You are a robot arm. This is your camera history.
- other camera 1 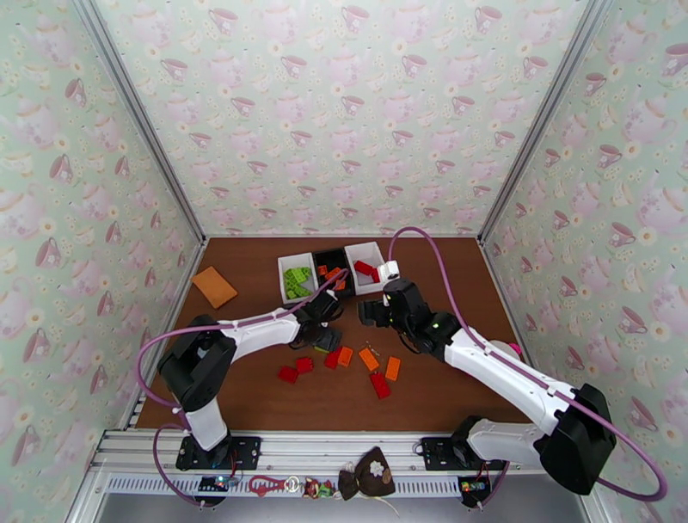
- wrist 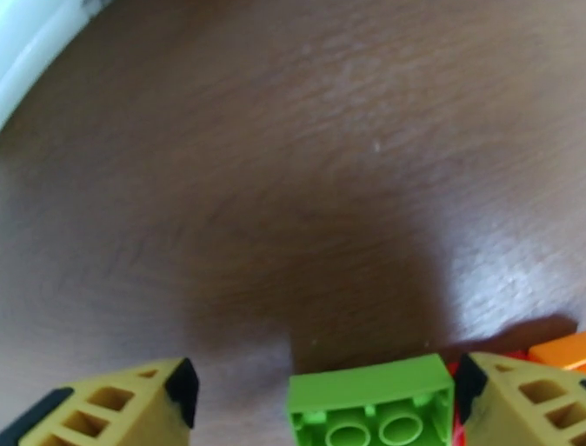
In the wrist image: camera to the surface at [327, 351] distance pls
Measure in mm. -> 108
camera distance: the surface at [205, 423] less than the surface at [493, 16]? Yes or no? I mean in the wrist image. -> No.
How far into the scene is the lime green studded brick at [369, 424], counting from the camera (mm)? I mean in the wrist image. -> 93
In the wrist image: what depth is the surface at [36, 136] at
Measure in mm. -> 104
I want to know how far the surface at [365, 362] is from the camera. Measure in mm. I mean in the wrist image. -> 108
